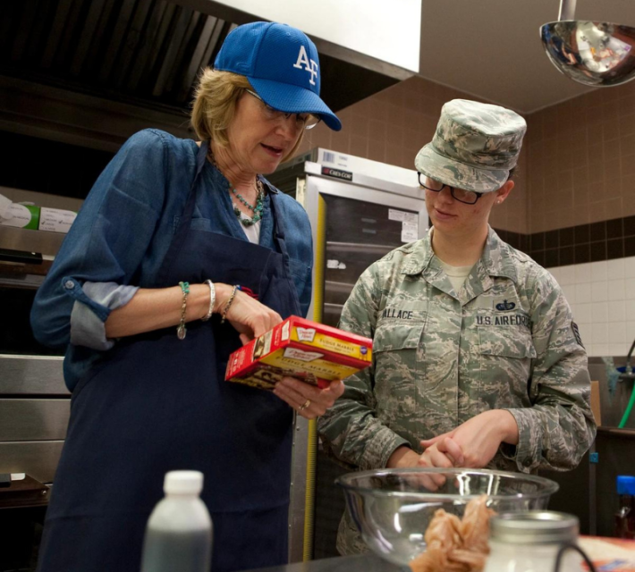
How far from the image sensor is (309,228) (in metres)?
1.44

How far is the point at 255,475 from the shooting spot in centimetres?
113

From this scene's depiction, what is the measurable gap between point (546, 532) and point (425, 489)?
0.37m

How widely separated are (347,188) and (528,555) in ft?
7.42

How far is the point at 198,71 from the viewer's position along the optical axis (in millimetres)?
2484

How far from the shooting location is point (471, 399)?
1335 mm

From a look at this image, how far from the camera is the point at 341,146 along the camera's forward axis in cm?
436

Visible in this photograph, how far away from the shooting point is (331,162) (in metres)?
2.68

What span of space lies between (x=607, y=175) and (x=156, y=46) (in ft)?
11.3

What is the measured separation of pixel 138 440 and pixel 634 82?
4512 millimetres

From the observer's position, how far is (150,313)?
1078 millimetres

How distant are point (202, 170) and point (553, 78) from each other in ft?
13.4

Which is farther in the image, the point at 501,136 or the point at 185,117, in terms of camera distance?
the point at 185,117

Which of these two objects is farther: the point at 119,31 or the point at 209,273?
the point at 119,31

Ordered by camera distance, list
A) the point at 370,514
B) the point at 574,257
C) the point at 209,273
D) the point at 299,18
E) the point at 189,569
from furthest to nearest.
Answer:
the point at 574,257, the point at 299,18, the point at 209,273, the point at 370,514, the point at 189,569

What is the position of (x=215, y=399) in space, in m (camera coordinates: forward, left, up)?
(1.12, 0.17, -0.19)

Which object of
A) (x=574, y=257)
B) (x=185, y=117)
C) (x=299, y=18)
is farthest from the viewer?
(x=574, y=257)

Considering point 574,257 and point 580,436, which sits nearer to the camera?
point 580,436

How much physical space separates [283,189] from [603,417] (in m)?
2.35

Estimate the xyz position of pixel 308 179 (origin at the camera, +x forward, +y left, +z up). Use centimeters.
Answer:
(261, 4, 42)

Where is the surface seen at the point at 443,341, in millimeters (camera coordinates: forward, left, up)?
(1365, -260, -116)

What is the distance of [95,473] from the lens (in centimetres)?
104

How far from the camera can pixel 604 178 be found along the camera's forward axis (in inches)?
182
